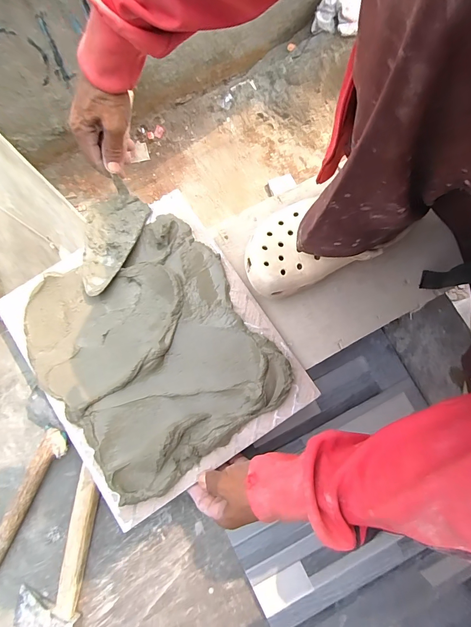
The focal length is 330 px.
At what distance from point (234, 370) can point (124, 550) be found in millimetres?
311

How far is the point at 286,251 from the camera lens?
421mm

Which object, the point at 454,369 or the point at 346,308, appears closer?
the point at 346,308

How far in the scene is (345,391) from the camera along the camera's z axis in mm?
498

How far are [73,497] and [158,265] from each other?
36.4 centimetres

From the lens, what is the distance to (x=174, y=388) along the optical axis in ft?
1.381

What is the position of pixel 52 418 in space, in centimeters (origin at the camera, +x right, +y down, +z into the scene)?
(-25.1, 14.5, 44.7)

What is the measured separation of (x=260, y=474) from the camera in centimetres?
33.7

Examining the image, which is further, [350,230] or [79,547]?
[79,547]

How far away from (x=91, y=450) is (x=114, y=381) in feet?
0.294

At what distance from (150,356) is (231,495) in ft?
0.606

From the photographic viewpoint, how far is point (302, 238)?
361 mm

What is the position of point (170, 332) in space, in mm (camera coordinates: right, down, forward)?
(-84, 24, 422)

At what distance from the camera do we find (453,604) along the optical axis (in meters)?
0.364

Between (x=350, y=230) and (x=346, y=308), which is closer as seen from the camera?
(x=350, y=230)

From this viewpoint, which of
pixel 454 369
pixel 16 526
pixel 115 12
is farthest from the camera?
pixel 454 369

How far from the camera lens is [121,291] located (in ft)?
1.458

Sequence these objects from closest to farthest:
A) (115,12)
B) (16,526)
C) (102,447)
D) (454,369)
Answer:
(115,12) → (102,447) → (16,526) → (454,369)

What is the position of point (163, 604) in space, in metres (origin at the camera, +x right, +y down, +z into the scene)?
(-0.099, 0.405, 0.450)

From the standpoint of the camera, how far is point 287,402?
16.67 inches

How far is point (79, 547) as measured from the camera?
441mm

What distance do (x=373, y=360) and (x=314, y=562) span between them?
0.972 ft

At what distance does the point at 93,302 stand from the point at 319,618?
515mm
